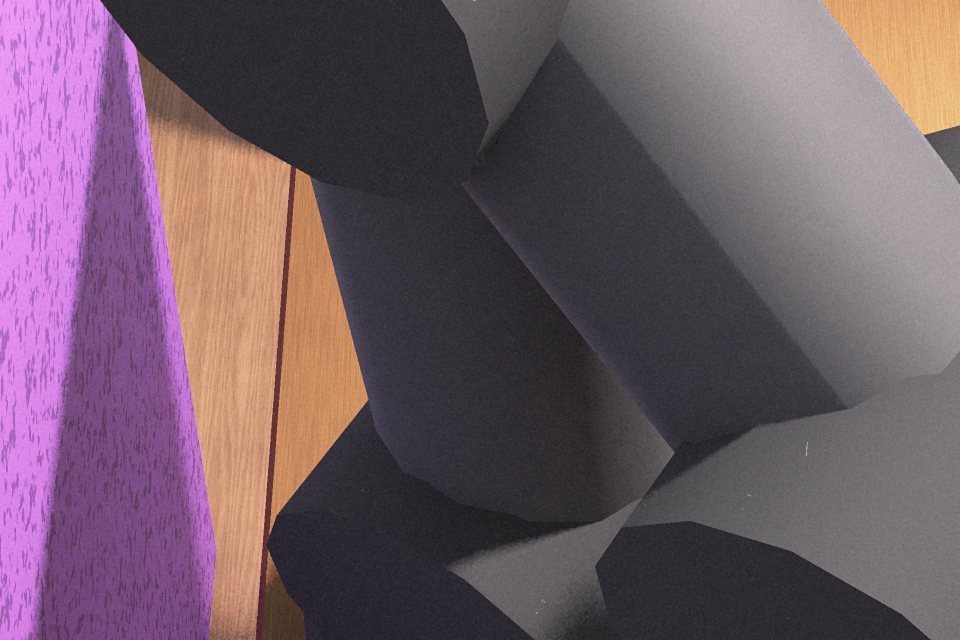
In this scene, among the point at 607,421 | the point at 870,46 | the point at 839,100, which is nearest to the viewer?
the point at 839,100

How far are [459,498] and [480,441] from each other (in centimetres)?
2.8

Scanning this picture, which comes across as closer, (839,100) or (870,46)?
(839,100)

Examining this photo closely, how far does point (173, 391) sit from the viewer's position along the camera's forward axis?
1.40 m

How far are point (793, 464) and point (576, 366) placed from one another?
0.11 m

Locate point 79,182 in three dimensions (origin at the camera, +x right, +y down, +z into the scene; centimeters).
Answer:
(-15.8, -5.4, 106.2)

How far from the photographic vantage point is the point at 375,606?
0.69m

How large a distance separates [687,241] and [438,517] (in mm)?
169

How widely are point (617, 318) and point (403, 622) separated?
19.1 centimetres

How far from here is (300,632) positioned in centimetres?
78.5

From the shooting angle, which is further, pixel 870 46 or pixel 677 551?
pixel 870 46

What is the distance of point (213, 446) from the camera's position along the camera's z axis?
1.68 meters

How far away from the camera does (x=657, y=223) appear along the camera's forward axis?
497 mm

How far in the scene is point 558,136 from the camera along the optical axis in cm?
49.5

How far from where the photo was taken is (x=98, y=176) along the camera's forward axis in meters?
1.11

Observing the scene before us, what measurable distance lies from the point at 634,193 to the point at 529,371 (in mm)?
112

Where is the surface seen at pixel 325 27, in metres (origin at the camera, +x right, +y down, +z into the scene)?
(-0.028, -0.053, 0.486)

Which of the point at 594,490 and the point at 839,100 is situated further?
the point at 594,490

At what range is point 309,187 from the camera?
0.87m

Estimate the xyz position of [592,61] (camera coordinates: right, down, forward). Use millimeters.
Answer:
(20, -47, 488)

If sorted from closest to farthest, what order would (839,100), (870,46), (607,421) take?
(839,100) < (607,421) < (870,46)

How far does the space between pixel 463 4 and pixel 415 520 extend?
21.3 centimetres

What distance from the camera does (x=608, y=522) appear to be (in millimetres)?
656
